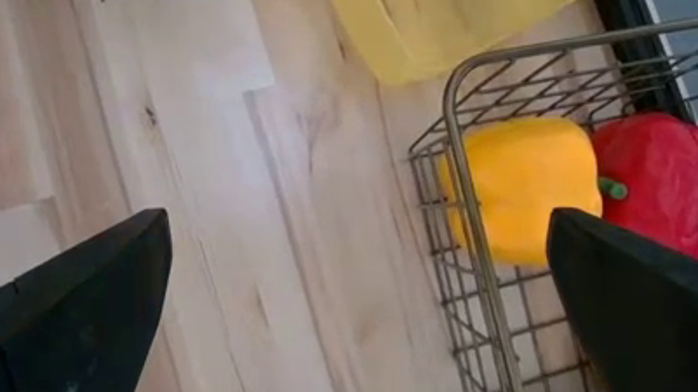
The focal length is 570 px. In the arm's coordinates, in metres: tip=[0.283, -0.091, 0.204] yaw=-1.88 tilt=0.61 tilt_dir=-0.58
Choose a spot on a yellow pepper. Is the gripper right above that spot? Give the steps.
Yellow pepper: pixel (531, 154)
Where the gripper would land: (258, 259)
Offset right in the image ≈ 0.125 m
Offset up in the image ≈ 0.050 m
Image right, in the arm's axes = (cos(yaw), sin(yaw)) = (cos(-1.88), sin(-1.88)) = (-0.304, -0.953)
Image up, in the arm's axes = (-sin(yaw), cos(yaw)) = (0.953, -0.304)
Move = offset right × image right + offset up × image up = 0.125 × (-0.304, -0.953) + 0.050 × (0.953, -0.304) = (0.010, -0.134) m
New position = tip + move = (0.283, -0.091) + (0.010, -0.134) = (0.293, -0.225) m
Length of the move = √(0.010² + (-0.134)²) = 0.134 m
Lined up (within 0.02 m)? 0.134 ≥ 0.02, so no
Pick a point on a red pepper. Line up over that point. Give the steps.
Red pepper: pixel (667, 173)
Where the gripper would land: (258, 259)
Offset right in the image ≈ 0.203 m
Offset up in the image ≈ 0.045 m
Image right, in the arm's axes = (cos(yaw), sin(yaw)) = (cos(-1.88), sin(-1.88)) = (-0.304, -0.953)
Image up, in the arm's axes = (-sin(yaw), cos(yaw)) = (0.953, -0.304)
Move = offset right × image right + offset up × image up = 0.203 × (-0.304, -0.953) + 0.045 × (0.953, -0.304) = (-0.019, -0.207) m
New position = tip + move = (0.283, -0.091) + (-0.019, -0.207) = (0.264, -0.298) m
Length of the move = √((-0.019)² + (-0.207)²) = 0.208 m
Lined up already (within 0.02 m)? 0.208 ≥ 0.02, so no
